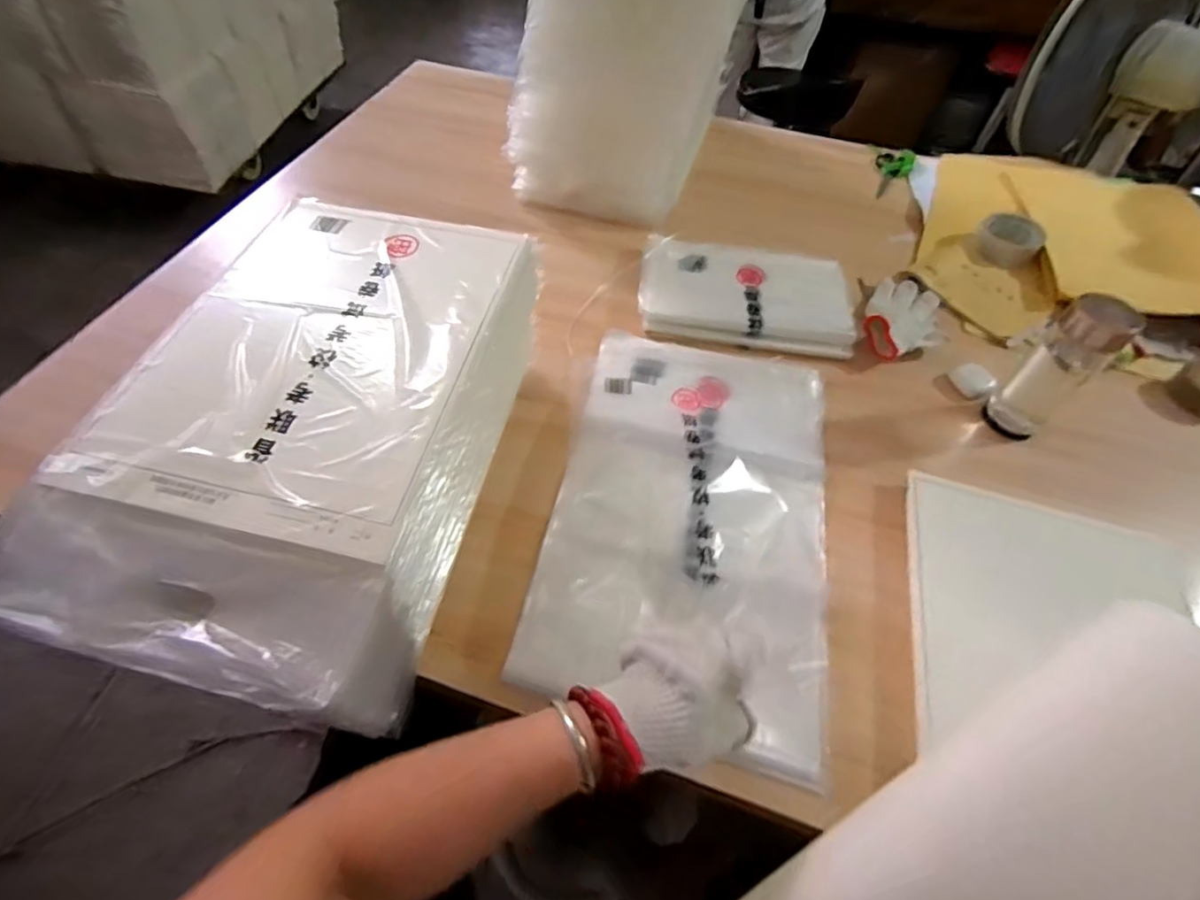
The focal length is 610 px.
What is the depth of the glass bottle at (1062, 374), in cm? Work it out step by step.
Edge pixels: (1122, 300), (996, 431)
Actual span ≈ 21.3 cm
Apparent span = √((1122 - 996)² + (431 - 300)²) = 182 px
Distance = focal length · actual span / apparent span = 610 · 21.3 / 182 = 71.4 cm
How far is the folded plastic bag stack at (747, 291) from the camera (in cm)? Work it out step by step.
Edge pixels: (638, 284), (854, 313)
Actual span ≈ 32.0 cm
Apparent span = √((854 - 638)² + (313 - 284)²) = 218 px
Distance = focal length · actual span / apparent span = 610 · 32.0 / 218 = 89.5 cm
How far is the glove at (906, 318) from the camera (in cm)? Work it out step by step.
Edge pixels: (896, 276), (896, 360)
Actual span ≈ 12.0 cm
Apparent span = 360 - 276 = 84 px
Distance = focal length · actual span / apparent span = 610 · 12.0 / 84 = 87.1 cm
